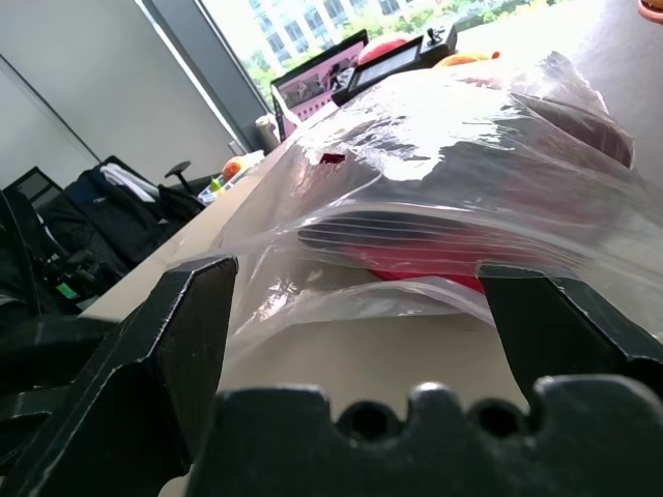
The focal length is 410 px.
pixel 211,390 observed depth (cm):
8.2
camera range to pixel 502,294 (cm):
9.2
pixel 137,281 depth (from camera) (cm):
54.3
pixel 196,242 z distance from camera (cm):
56.6
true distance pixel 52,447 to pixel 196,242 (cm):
53.6
